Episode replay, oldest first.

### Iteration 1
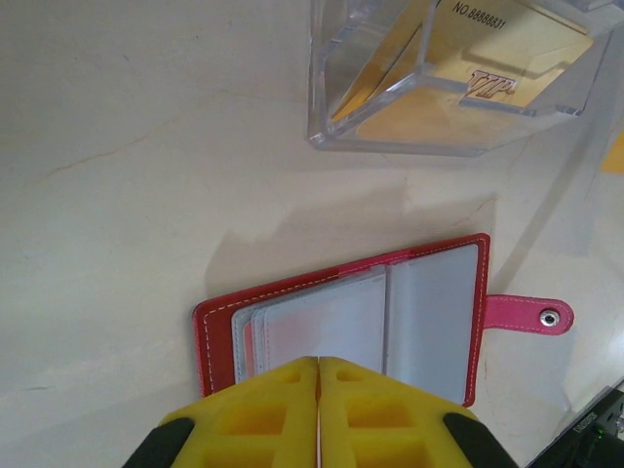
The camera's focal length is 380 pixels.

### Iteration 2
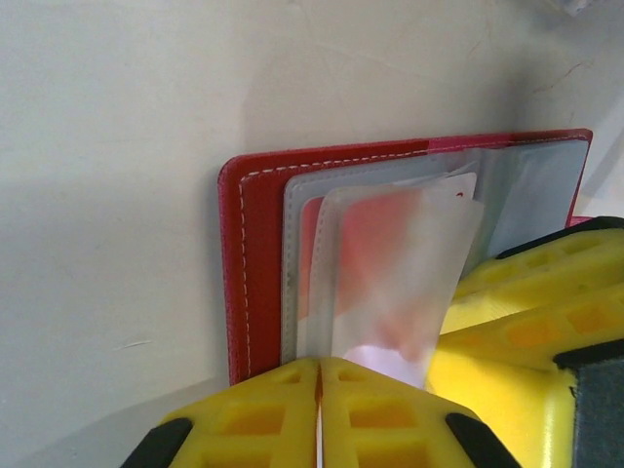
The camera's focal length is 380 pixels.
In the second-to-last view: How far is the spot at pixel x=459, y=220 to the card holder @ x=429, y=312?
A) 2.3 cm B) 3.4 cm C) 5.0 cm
C
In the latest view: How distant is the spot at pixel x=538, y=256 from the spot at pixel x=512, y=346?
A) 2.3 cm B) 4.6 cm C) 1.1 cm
B
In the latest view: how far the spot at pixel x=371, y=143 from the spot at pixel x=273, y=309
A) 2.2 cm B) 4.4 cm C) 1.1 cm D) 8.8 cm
B
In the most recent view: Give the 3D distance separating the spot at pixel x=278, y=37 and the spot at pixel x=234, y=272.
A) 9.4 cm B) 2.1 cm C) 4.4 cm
C
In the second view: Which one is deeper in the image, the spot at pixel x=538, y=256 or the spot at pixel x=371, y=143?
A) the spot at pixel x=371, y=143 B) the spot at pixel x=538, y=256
B
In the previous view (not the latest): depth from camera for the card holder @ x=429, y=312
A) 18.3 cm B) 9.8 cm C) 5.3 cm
A
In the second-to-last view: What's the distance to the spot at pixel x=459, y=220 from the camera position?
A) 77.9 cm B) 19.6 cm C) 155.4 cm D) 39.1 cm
B
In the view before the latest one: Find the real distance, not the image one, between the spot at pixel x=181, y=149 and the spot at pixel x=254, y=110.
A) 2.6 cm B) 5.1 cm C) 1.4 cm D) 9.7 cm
A
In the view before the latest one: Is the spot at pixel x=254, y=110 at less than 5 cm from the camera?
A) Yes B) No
B
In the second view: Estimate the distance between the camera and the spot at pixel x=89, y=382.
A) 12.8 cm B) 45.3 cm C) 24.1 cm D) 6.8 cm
D
